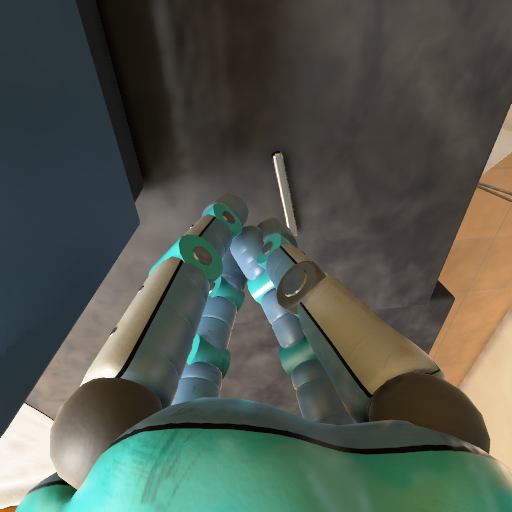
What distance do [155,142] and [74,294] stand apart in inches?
4.95

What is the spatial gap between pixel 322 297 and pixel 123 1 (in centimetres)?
18.6

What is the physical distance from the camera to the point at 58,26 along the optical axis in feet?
0.33

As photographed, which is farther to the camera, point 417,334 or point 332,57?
point 417,334

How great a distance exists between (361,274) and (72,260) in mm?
240

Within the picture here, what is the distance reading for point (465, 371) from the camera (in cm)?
181.2

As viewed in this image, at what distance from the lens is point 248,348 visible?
0.32m

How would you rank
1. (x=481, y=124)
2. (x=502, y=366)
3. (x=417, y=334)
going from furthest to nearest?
(x=502, y=366), (x=417, y=334), (x=481, y=124)

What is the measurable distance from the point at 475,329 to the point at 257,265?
6.315 ft

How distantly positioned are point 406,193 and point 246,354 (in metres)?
0.23

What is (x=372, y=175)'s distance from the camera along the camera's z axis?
0.22 m

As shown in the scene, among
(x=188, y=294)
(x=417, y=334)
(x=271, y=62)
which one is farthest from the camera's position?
(x=417, y=334)

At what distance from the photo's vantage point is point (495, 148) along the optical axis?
29.51 inches

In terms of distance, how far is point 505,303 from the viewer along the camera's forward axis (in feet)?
4.85

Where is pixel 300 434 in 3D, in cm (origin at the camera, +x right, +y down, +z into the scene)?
(0.5, 2.0, 3.3)

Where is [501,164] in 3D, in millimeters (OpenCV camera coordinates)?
(871, -325, 1039)

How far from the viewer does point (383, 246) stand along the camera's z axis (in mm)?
261

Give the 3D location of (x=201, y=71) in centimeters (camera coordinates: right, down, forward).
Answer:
(-3.2, -10.9, 17.3)

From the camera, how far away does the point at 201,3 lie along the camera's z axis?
15.6cm

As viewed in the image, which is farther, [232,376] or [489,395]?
[489,395]

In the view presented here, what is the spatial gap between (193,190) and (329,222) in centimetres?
11.2

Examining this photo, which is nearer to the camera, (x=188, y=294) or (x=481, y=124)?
(x=188, y=294)

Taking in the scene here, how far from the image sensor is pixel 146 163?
0.20 metres
